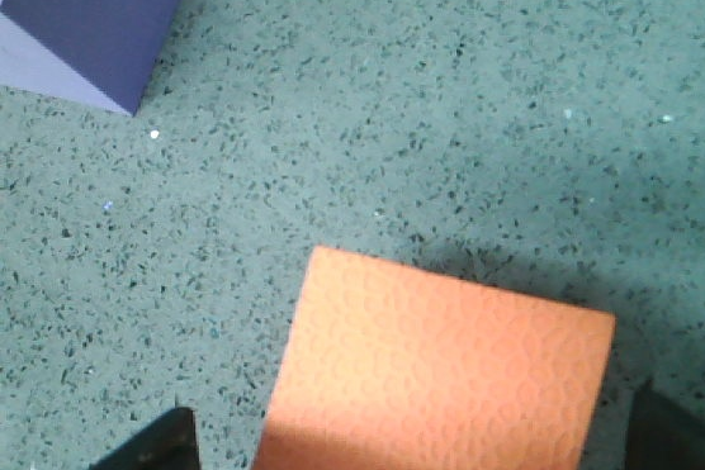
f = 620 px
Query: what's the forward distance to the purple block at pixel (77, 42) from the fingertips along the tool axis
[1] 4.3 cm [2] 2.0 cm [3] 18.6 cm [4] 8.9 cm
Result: 4
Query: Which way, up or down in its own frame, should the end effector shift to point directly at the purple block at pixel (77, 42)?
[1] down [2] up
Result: 2
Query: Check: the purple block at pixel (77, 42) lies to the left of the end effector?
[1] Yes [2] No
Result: 1
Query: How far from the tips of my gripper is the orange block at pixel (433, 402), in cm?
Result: 1.0 cm.
